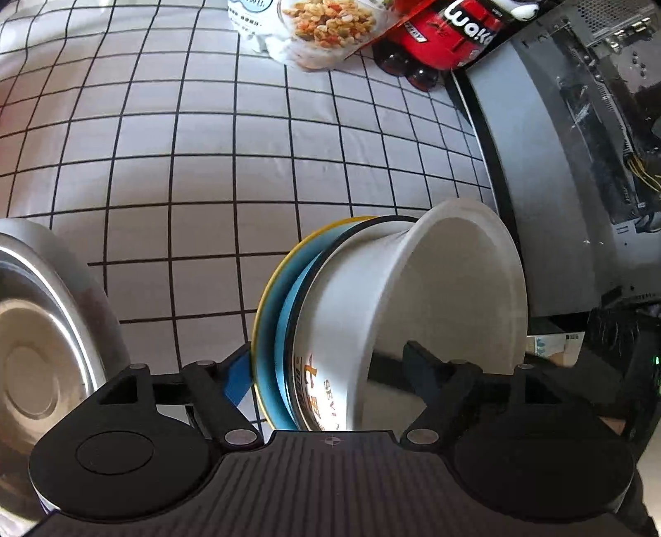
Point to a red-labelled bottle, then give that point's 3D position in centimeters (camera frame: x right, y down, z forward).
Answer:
(446, 37), at (11.8, -23.8, 22.5)

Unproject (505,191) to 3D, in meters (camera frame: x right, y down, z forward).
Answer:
(0.203, -0.095, 0.305)

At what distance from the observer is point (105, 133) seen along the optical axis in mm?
170

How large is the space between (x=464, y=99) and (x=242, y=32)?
0.281 metres

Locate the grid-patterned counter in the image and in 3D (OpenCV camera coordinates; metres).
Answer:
[198,174], at (-0.093, -0.072, 0.200)

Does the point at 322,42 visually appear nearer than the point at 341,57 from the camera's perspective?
Yes

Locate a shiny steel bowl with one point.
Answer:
[37,351]

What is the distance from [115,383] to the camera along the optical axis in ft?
0.233

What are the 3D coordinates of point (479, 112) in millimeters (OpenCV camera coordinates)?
(190, -203, 318)

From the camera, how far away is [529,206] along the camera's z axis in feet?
0.929

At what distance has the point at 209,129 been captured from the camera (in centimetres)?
20.7

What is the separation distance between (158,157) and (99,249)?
3.06 inches

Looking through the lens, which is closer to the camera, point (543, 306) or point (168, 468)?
point (168, 468)

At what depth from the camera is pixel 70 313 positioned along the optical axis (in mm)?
102

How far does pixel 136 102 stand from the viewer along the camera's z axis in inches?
7.19

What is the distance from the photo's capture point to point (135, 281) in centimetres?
17.2

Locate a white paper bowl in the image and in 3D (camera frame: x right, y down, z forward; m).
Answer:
(450,289), at (0.070, 0.009, 0.168)

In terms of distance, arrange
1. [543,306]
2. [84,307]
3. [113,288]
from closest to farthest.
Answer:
[84,307] < [113,288] < [543,306]

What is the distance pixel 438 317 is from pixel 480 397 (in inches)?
3.87

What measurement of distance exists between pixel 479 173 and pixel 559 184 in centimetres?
11.6

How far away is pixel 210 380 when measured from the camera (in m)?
0.086
